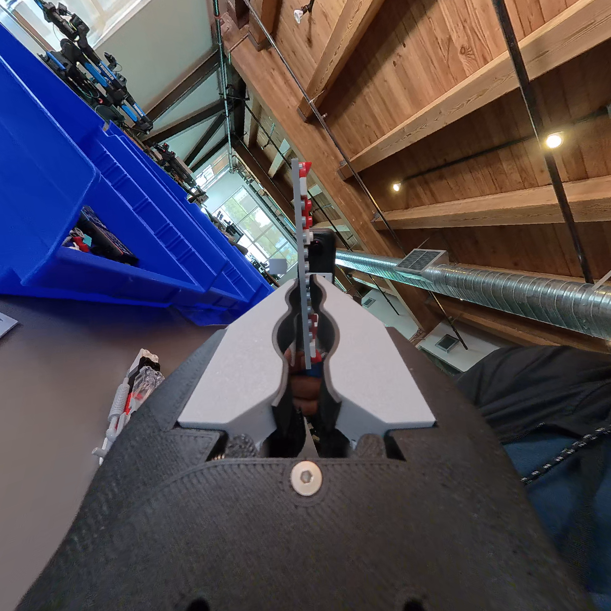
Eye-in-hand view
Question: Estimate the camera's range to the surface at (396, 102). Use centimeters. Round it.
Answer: Roughly 316 centimeters

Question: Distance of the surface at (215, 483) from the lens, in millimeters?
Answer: Roughly 50 millimeters

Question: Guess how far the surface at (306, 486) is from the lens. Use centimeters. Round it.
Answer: Roughly 5 centimeters

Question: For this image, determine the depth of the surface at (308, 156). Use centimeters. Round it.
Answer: Roughly 474 centimeters

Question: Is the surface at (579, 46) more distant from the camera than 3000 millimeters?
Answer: No

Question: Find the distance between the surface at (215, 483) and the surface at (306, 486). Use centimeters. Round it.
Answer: Roughly 2 centimeters

